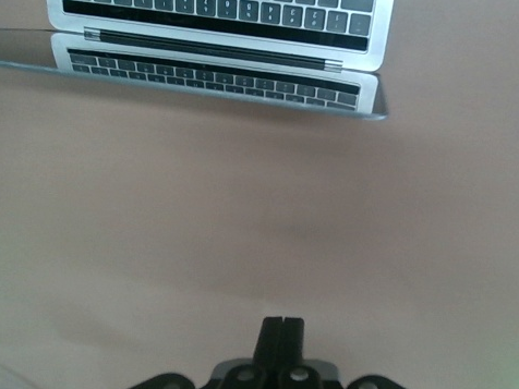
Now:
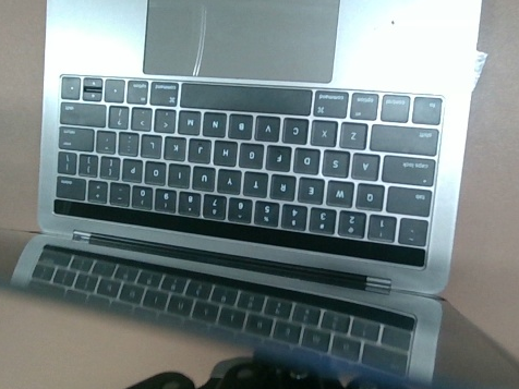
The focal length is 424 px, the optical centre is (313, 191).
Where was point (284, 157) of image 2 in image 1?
out of view
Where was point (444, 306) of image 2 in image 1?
[379, 79]
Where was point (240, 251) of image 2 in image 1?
[228, 41]
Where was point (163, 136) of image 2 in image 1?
out of view
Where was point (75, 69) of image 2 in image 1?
out of view
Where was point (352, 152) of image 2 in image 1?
out of view
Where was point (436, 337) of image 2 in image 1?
[372, 102]
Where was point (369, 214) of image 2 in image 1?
[327, 10]
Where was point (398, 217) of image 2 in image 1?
[349, 12]
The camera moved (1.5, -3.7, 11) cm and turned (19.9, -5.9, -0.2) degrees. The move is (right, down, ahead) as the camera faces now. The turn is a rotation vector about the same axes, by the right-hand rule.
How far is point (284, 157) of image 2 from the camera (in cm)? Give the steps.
Same point in image 1: out of view, so can't triangulate
Estimated depth ≈ 27.3 cm
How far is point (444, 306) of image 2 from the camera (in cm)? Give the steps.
Same point in image 1: (379, 79)
Lens distortion: small
Without the rotation = (379, 79) rotated by (-19.9, 5.9, 0.2) degrees = (422, 229)
Parallax in y = 229 − 306 = -77 px
Pixels from centre = 229 − 191 = 38 px
Depth = (focal length × move down − pixels from centre × move ahead) ÷ parallax = (424 × (-3.7) − 38 × 11) ÷ (-77) = (-1568.8 − 418) ÷ (-77) = -1986.8 ÷ (-77) = 25.8 cm
